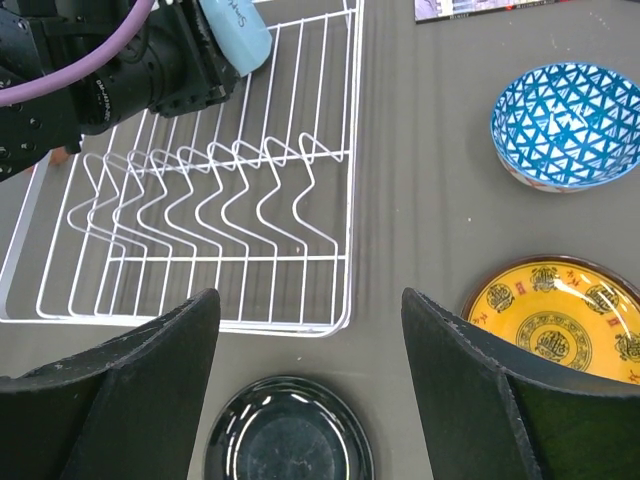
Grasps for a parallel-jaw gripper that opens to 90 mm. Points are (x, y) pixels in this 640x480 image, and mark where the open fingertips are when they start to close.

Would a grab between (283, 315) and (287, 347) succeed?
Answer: Yes

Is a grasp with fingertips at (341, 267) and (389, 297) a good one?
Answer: No

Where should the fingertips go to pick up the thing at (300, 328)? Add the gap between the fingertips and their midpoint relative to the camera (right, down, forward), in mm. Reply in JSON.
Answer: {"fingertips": [[293, 312], [304, 353]], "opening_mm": 39, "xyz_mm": [-20, 83, 365]}

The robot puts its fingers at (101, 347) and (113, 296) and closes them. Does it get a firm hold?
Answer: Yes

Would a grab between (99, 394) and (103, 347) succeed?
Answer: No

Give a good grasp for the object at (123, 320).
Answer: [[102, 335], [107, 307]]

